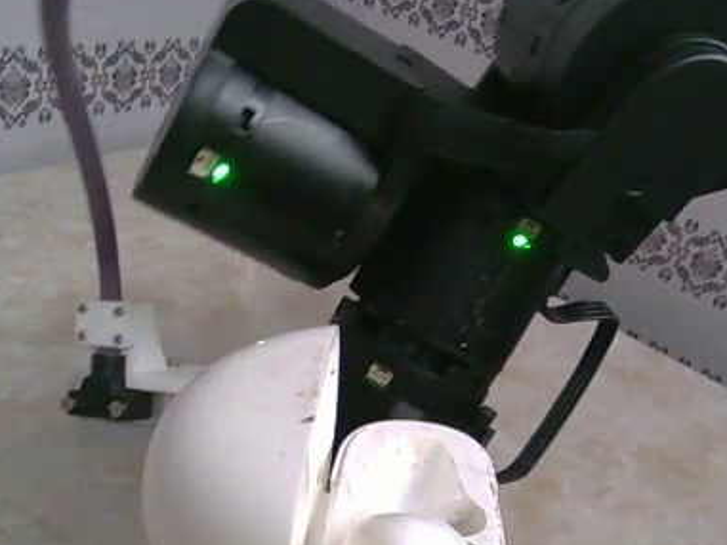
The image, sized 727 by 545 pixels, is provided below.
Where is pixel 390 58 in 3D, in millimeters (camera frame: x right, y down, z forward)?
(7, -57, 206)

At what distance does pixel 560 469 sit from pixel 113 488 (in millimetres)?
297

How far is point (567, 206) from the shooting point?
0.19m

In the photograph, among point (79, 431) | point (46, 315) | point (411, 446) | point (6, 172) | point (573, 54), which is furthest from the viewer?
point (6, 172)

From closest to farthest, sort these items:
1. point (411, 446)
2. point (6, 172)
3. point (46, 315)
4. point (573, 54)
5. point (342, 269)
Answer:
point (411, 446) < point (573, 54) < point (342, 269) < point (46, 315) < point (6, 172)

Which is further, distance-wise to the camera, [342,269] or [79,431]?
[79,431]

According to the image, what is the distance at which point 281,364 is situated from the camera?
0.260 feet

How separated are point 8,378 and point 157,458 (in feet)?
1.45

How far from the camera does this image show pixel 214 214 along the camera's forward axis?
0.651 feet

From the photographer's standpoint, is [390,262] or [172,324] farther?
[172,324]

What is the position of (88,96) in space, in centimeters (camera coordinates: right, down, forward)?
(-26.0, -16.6, 74.2)

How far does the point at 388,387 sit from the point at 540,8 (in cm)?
11.3

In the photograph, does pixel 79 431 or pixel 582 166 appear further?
pixel 79 431

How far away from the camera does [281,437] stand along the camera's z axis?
0.07 meters

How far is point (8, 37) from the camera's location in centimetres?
65.3

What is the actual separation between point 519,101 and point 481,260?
45 mm

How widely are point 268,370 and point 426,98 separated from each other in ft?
0.42

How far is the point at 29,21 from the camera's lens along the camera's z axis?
26.05 inches

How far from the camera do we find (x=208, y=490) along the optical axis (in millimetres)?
66

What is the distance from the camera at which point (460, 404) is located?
223mm

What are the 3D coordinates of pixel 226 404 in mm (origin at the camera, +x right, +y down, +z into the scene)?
(-13, 13, 73)

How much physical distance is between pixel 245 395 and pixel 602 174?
13.4 centimetres

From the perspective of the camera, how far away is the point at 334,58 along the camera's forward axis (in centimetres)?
19.0
